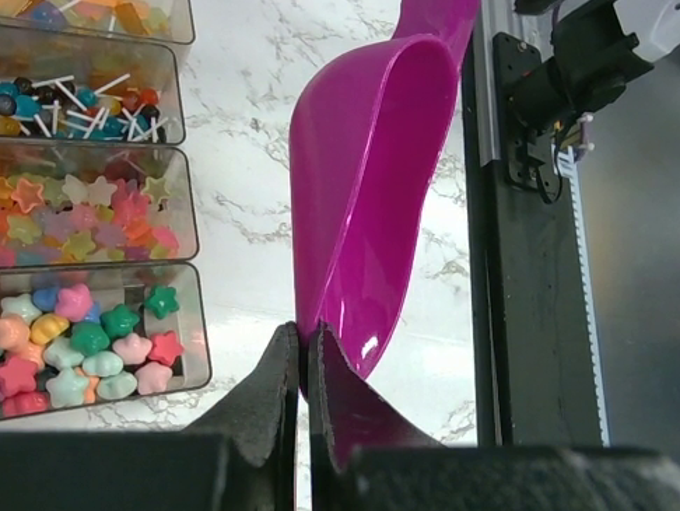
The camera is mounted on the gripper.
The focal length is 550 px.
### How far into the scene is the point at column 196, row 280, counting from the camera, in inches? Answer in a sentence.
It's roughly 13.3 inches from the lens.

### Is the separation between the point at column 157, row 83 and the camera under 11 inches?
No.

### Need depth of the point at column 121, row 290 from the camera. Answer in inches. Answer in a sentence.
It's 14.3 inches away.

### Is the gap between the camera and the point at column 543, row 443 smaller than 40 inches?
Yes.

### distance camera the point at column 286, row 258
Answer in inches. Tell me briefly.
About 17.4 inches.

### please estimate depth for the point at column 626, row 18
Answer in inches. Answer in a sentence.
I'd estimate 19.7 inches.

